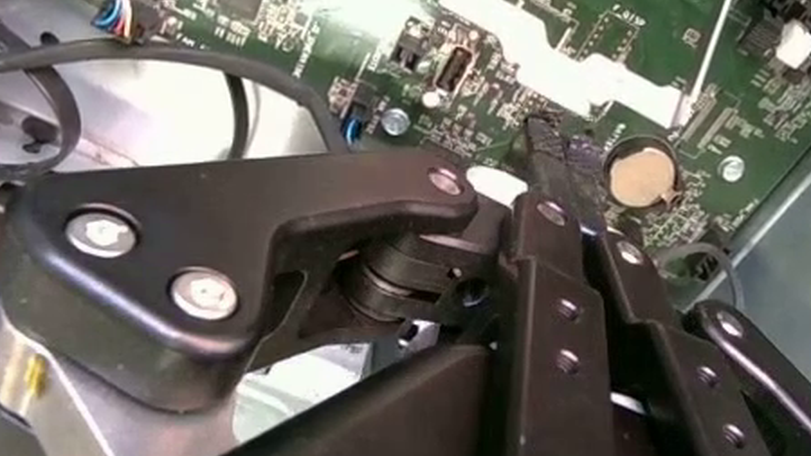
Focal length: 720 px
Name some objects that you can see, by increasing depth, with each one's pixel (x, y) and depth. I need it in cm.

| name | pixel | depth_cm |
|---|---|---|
| black cable | [238, 98] | 20.9 |
| black cable | [664, 258] | 22.6 |

